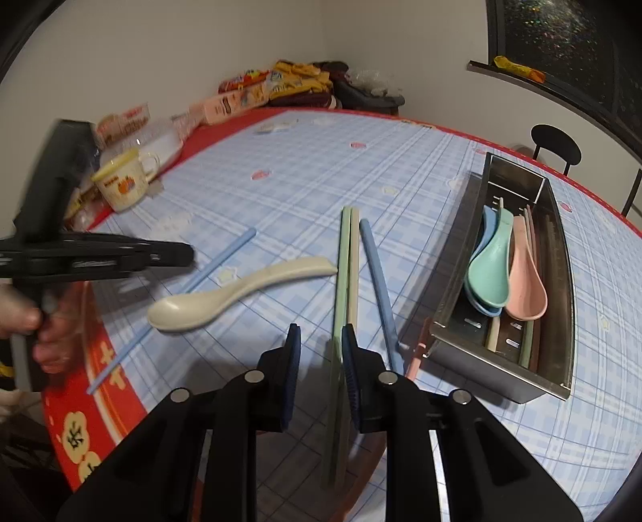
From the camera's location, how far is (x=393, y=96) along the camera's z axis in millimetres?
819

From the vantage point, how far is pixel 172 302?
0.159m

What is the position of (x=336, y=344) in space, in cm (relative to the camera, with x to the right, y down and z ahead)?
(1.0, 4.8, 14.8)

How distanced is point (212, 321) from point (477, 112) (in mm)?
1281

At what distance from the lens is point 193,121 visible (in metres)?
0.567

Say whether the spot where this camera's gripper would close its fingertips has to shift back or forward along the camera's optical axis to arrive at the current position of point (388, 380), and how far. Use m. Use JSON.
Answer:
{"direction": "back", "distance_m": 0.051}

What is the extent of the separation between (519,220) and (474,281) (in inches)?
4.83

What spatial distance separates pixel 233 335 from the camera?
0.159 m

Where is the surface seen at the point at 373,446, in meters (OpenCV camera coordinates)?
(0.029, 0.096, 0.104)

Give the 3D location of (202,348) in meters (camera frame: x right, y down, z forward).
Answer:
(-0.082, 0.057, 0.154)

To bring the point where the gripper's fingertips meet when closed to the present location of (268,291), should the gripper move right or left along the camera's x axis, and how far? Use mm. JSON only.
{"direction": "left", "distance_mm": 39}

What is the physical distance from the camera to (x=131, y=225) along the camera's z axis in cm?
28.5

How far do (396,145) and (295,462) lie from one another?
411 mm

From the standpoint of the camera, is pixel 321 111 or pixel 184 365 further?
pixel 321 111

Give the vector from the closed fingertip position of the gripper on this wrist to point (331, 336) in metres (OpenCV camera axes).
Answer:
(0.006, 0.008, 0.025)

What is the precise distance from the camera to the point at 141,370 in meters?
0.141

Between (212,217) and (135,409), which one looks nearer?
(135,409)

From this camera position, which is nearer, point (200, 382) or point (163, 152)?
point (200, 382)

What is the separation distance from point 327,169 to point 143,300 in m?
0.265

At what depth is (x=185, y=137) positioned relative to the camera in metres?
0.532

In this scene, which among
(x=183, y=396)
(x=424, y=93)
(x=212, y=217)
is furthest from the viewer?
(x=424, y=93)

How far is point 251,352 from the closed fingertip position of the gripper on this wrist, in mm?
54

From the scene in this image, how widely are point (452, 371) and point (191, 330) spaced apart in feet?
0.601

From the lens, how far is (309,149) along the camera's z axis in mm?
359

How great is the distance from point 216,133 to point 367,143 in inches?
16.69

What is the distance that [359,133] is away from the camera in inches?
15.63

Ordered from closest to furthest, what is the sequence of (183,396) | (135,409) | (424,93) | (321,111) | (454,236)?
(183,396) → (135,409) → (454,236) → (321,111) → (424,93)
